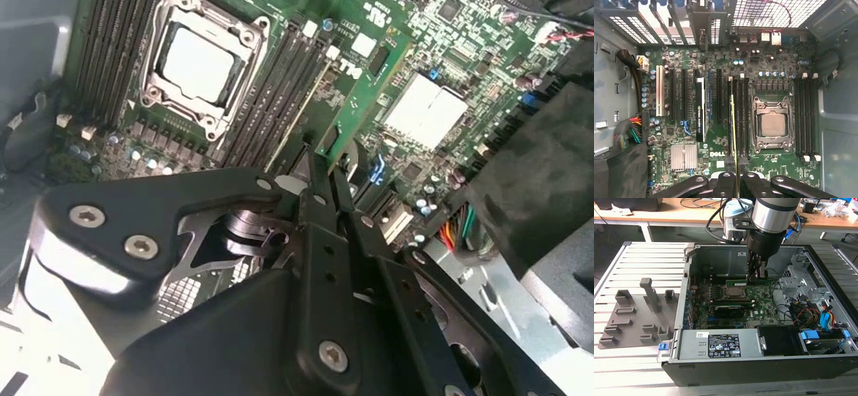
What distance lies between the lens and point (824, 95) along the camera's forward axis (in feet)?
0.98

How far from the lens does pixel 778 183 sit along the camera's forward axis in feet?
0.31

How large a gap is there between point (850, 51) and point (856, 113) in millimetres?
90

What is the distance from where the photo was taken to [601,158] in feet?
0.56

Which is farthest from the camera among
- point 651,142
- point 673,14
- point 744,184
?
point 651,142

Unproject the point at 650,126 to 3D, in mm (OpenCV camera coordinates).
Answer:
(-129, 43, 280)

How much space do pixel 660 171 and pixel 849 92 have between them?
32.9 cm

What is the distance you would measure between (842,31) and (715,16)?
0.577ft

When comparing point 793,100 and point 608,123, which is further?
point 793,100

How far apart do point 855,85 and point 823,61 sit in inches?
3.08

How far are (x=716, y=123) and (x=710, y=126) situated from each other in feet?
0.04

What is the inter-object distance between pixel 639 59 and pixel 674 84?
6.5 cm

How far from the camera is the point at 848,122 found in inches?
9.49

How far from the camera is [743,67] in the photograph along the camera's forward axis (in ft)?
0.98

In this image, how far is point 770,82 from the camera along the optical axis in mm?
301

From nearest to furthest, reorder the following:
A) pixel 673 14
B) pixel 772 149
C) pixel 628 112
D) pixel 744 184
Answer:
pixel 744 184
pixel 673 14
pixel 628 112
pixel 772 149

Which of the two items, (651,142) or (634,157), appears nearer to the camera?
(634,157)

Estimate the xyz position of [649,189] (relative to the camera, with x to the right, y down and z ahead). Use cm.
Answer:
(-12.8, 14.9, 27.4)

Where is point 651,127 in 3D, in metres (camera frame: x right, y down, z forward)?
(-0.129, 0.046, 0.284)

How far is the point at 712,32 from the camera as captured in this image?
0.24 metres

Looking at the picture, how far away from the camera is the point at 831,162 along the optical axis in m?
0.28

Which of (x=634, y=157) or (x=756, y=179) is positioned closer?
(x=756, y=179)

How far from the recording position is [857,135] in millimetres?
226
